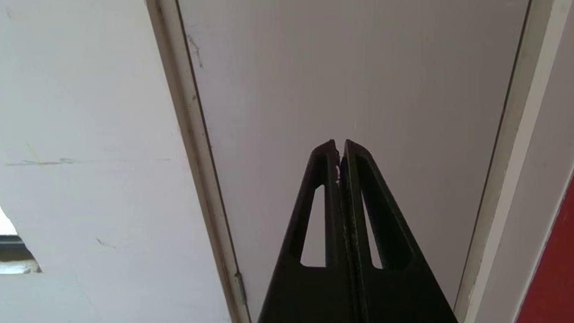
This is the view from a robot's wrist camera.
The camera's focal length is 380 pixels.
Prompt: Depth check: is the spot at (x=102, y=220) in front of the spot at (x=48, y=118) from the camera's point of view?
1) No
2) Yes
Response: 1)

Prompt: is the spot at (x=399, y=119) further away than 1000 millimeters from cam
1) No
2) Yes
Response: 1)

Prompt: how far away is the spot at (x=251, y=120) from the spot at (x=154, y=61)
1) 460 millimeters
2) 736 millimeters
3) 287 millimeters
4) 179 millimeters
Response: 4)

